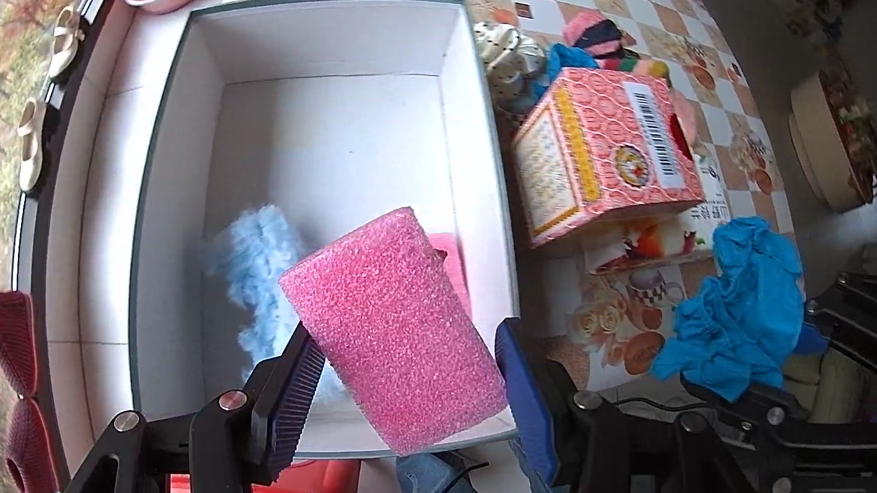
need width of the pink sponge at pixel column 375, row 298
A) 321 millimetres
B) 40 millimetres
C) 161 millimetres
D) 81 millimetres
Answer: B
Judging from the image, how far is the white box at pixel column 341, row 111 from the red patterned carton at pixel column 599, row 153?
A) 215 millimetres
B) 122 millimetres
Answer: A
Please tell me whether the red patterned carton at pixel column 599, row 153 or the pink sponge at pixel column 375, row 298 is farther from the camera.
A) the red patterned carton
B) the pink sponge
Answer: A
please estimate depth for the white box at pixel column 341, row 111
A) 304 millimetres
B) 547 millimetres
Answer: A
